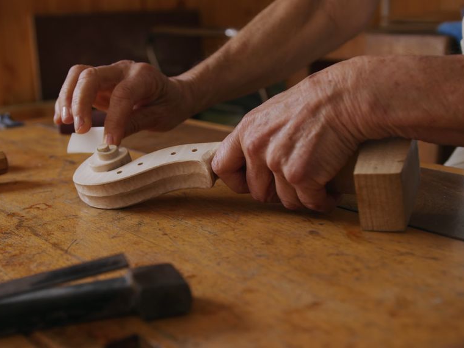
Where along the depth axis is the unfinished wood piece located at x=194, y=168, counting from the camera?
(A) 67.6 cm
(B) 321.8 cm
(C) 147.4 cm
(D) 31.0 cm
A

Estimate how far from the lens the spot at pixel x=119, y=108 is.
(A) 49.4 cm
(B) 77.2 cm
B

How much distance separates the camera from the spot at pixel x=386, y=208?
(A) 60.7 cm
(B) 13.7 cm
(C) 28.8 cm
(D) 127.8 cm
A

